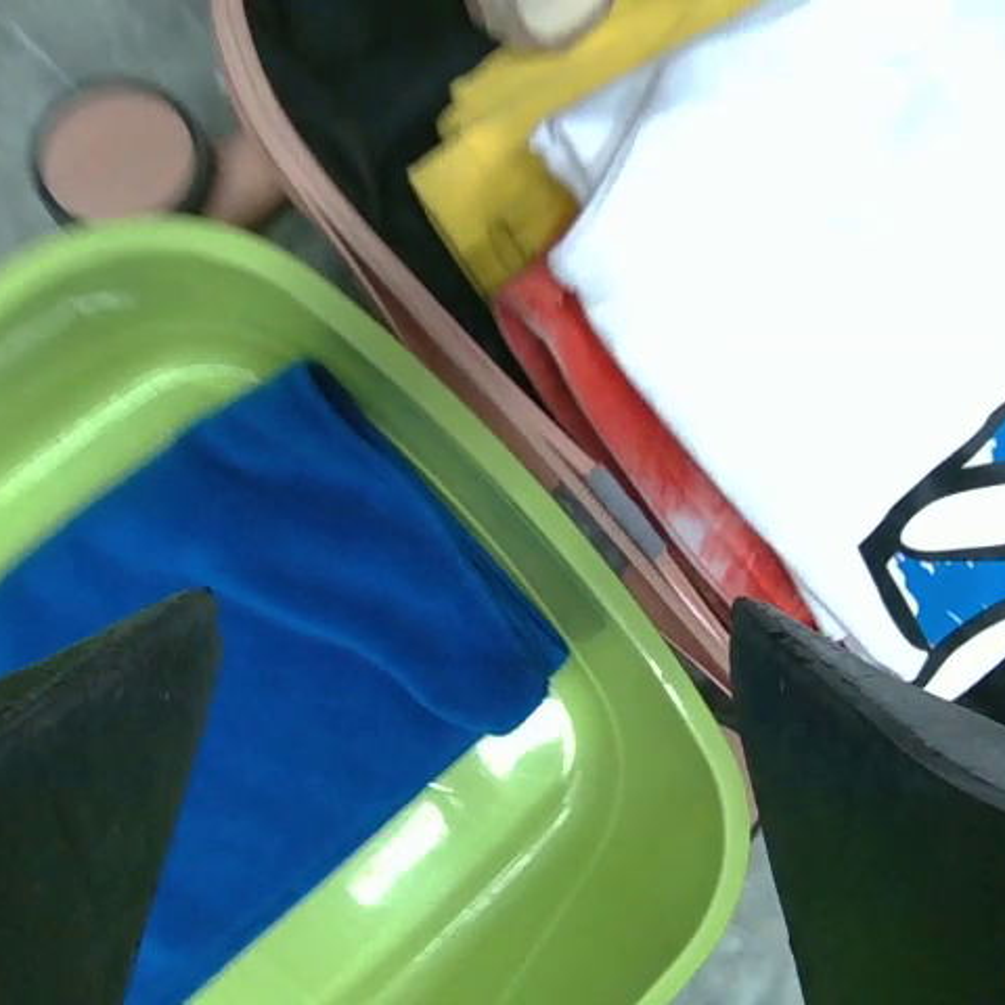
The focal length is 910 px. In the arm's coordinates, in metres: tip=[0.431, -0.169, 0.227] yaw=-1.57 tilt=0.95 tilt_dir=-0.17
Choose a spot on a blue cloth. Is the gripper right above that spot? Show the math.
Blue cloth: at (394, 654)
Spot straight below the gripper: (383, 578)
Error right in the picture ~ 0.005 m
Error up in the picture ~ -0.026 m
Picture right, in the arm's axes = (cos(yaw), sin(yaw)) = (cos(-1.57), sin(-1.57)) = (0.001, -1.000)
Picture up, in the arm's axes = (-sin(yaw), cos(yaw)) = (1.000, 0.001)
Move = error right * picture right + error up * picture up = 0.005 * (0.001, -1.000) + (-0.026) * (1.000, 0.001) = (-0.026, -0.005) m
New position = tip + move = (0.431, -0.169) + (-0.026, -0.005) = (0.405, -0.174) m
Length of the move = sqrt((-0.026)**2 + (-0.005)**2) = 0.026 m
Lined up (within 0.02 m)? 0.026 >= 0.02, so no
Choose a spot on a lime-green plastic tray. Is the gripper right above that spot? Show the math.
Lime-green plastic tray: at (543, 888)
Spot straight below the gripper: (383, 578)
Error right in the picture ~ 0.062 m
Error up in the picture ~ -0.115 m
Picture right, in the arm's axes = (cos(yaw), sin(yaw)) = (cos(-1.57), sin(-1.57)) = (0.001, -1.000)
Picture up, in the arm's axes = (-sin(yaw), cos(yaw)) = (1.000, 0.001)
Move = error right * picture right + error up * picture up = 0.062 * (0.001, -1.000) + (-0.115) * (1.000, 0.001) = (-0.115, -0.062) m
New position = tip + move = (0.431, -0.169) + (-0.115, -0.062) = (0.316, -0.231) m
Length of the move = sqrt((-0.115)**2 + (-0.062)**2) = 0.131 m
Lined up (within 0.02 m)? 0.131 >= 0.02, so no
